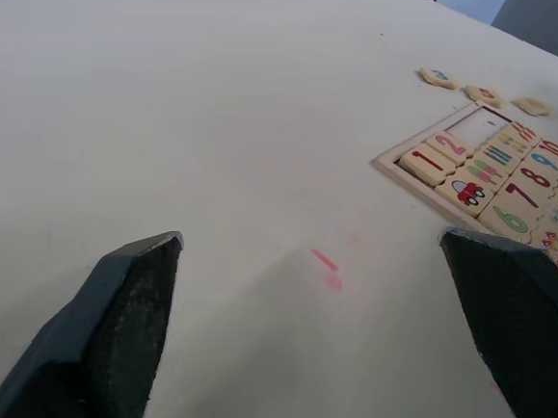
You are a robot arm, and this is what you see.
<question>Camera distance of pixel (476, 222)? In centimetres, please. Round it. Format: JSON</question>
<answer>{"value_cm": 21}</answer>
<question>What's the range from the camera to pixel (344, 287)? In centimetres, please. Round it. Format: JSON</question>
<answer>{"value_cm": 15}</answer>
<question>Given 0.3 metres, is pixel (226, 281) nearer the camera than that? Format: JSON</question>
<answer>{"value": true}</answer>
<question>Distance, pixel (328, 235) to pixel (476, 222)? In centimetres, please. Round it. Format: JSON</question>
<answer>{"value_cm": 9}</answer>
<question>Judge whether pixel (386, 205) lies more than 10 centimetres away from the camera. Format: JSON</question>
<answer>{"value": true}</answer>
